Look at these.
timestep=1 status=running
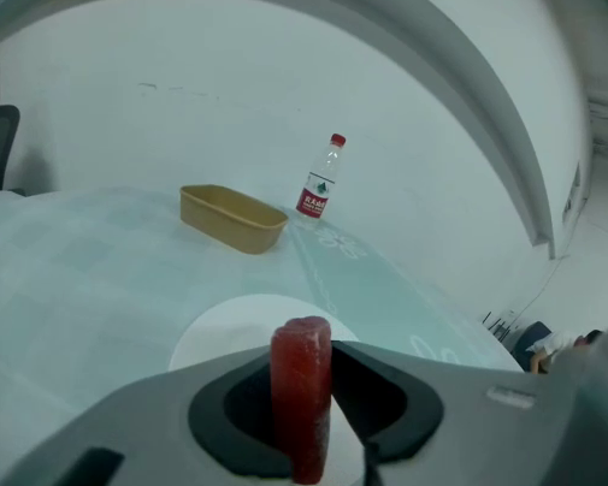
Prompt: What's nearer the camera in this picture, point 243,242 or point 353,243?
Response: point 243,242

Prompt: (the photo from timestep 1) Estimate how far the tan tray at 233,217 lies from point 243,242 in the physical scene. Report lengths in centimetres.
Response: roughly 3.8 cm

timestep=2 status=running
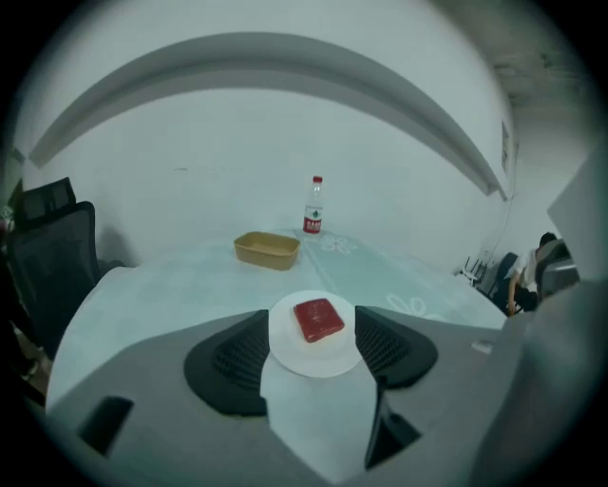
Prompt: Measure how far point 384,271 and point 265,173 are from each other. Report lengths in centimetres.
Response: roughly 58.4 cm

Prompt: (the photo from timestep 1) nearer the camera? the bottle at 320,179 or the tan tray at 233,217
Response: the tan tray

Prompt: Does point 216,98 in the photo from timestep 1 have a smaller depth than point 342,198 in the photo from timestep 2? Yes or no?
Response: yes

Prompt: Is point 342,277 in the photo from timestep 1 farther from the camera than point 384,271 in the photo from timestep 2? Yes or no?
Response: no

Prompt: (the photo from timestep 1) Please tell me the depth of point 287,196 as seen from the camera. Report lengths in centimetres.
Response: roughly 56.4 cm

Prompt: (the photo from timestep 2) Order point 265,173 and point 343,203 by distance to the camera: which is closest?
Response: point 265,173

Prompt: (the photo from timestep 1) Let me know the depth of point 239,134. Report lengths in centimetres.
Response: roughly 47.1 cm

